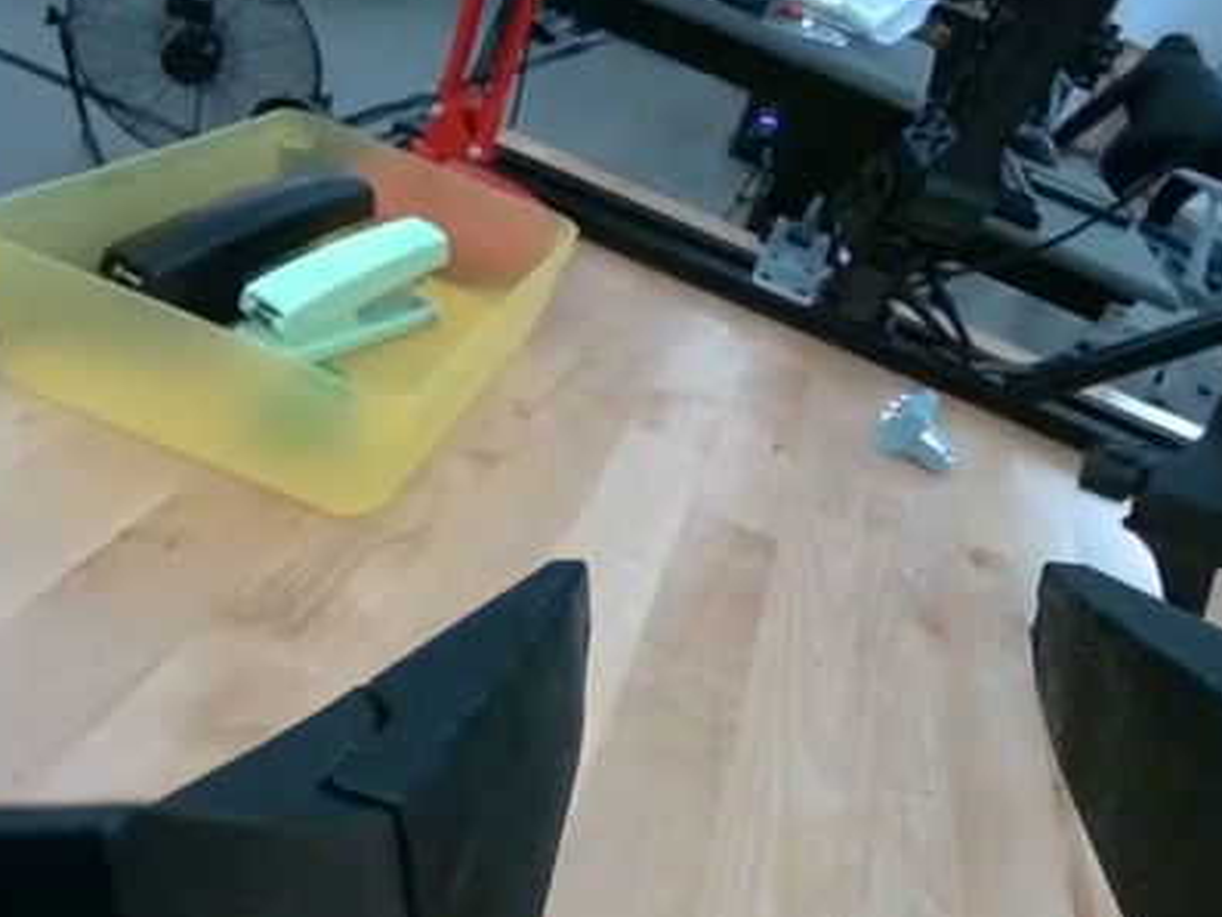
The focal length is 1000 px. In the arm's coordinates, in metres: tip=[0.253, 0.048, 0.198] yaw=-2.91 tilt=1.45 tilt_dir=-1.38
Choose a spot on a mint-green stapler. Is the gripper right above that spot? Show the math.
Mint-green stapler: at (328, 304)
Where the gripper would land: below the image
Error right in the image ≈ -0.150 m
Error up in the image ≈ 0.365 m
Image right, in the arm's axes = (cos(yaw), sin(yaw)) = (cos(-2.91), sin(-2.91)) = (-0.973, -0.230)
Image up, in the arm's axes = (-sin(yaw), cos(yaw)) = (0.230, -0.973)
Move = error right * image right + error up * image up = -0.150 * (-0.973, -0.230) + 0.365 * (0.230, -0.973) = (0.230, -0.321) m
Target = tip + move = (0.253, 0.048) + (0.230, -0.321) = (0.483, -0.273) m
Length of the move = sqrt(0.230^2 + (-0.321)^2) = 0.395 m
Lined up (within 0.02 m)? 0.395 >= 0.02, so no
